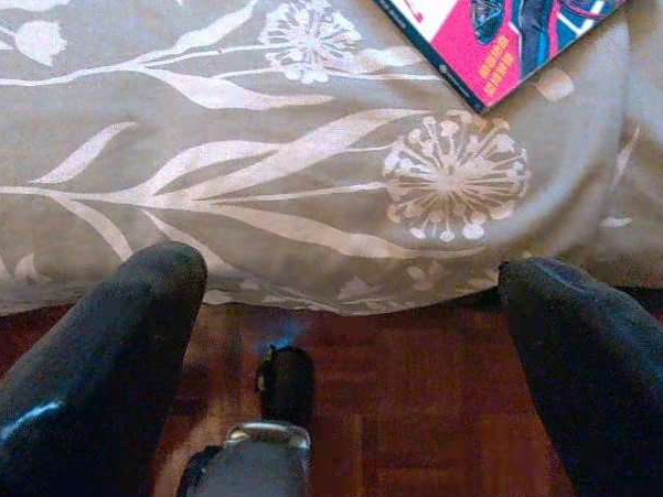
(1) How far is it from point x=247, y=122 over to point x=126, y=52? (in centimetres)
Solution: 8.3
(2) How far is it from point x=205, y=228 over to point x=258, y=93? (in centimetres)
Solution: 9.0
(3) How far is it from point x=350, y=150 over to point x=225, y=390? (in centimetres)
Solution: 51.5
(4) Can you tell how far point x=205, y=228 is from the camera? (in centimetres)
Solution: 27.8
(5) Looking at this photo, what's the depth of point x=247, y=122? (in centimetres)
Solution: 26.3
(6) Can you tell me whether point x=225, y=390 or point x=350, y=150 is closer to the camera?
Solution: point x=350, y=150
